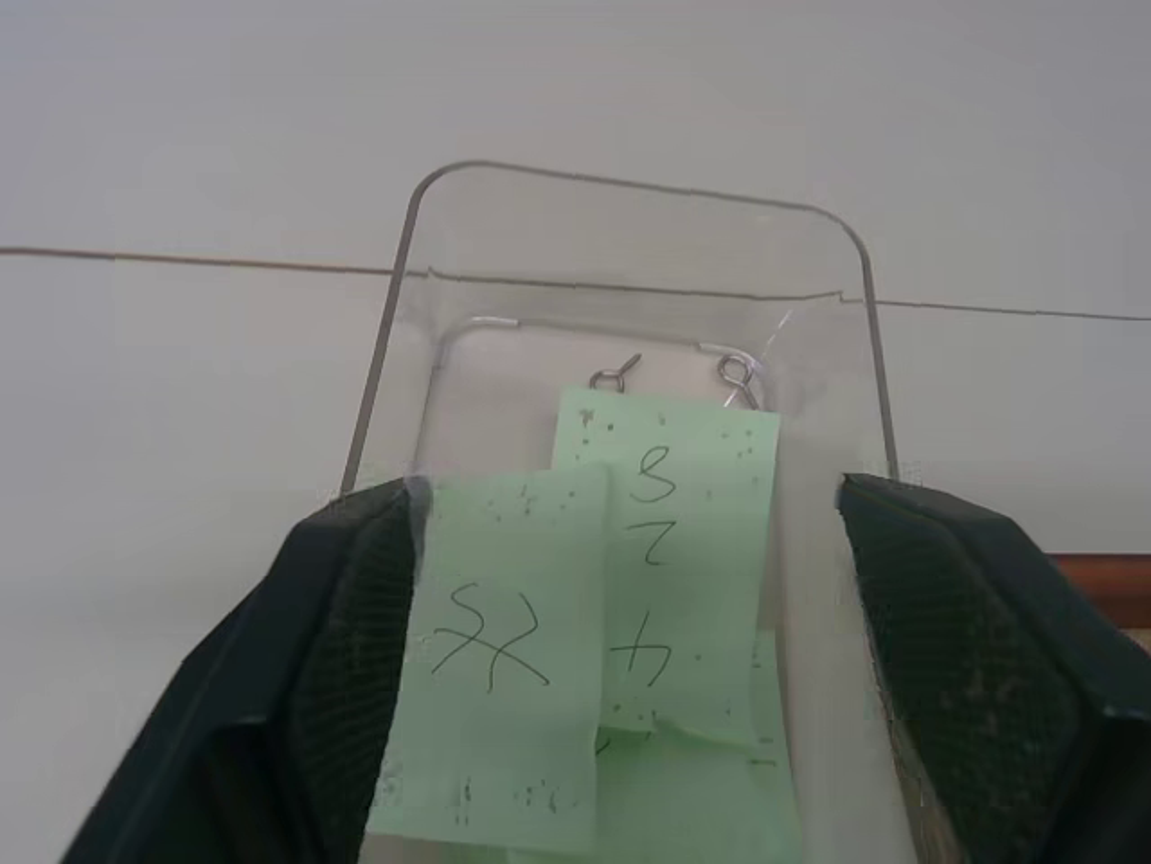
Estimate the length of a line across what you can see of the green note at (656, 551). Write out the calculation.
Actual span ≈ 8.5 cm
Edge pixels: (642, 730), (669, 400)
Span in the image = √((669 − 642)² + (730 − 400)²) = 331 px
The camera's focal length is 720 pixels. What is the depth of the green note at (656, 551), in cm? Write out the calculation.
Distance = focal length × actual span ÷ span in the image = 720 × 8.5 ÷ 331 = 18.5 cm
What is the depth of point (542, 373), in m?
0.22
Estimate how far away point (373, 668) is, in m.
0.08
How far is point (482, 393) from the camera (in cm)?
21.3
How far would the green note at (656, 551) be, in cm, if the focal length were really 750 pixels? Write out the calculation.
Distance = focal length × actual span ÷ span in the image = 750 × 8.5 ÷ 331 = 19.3 cm
